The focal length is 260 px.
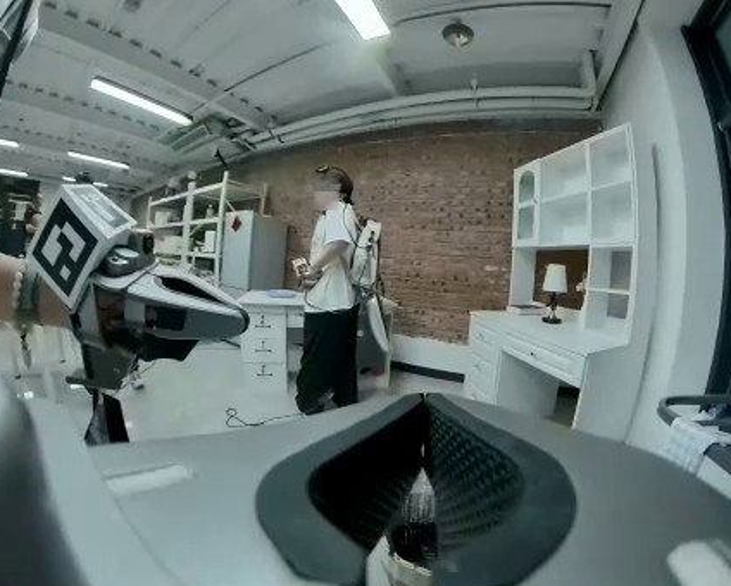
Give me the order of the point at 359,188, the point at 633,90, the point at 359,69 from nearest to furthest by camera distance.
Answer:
the point at 633,90 < the point at 359,69 < the point at 359,188

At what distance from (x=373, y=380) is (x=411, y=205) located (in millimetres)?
1626

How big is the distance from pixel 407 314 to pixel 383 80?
216.0 centimetres

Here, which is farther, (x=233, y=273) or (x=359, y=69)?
(x=233, y=273)

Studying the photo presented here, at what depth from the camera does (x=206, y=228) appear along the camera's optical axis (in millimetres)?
3297

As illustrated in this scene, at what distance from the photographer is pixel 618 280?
1069 millimetres

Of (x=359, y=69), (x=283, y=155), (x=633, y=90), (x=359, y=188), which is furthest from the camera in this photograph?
(x=283, y=155)

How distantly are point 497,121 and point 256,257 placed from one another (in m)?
2.774

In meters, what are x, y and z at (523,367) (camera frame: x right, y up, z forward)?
(0.960, -0.499, 1.429)

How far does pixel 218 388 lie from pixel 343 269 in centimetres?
141.5

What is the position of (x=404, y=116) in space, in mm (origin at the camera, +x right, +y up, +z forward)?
(300, 1646, 2109)

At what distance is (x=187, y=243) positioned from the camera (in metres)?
3.333

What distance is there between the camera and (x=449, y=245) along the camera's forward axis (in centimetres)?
223.3

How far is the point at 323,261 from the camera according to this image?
4.865 ft

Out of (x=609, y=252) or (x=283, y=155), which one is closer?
(x=609, y=252)

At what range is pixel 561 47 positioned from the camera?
1108mm

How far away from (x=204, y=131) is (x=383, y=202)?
271.6 cm

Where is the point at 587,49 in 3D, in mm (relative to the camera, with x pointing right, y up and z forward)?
(1583, 1862, 1009)

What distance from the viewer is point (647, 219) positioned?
0.787 meters

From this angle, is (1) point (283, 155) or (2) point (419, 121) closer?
(2) point (419, 121)

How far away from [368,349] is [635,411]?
1972 mm

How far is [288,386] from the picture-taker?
6.800 ft

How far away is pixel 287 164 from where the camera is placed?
125.54 inches
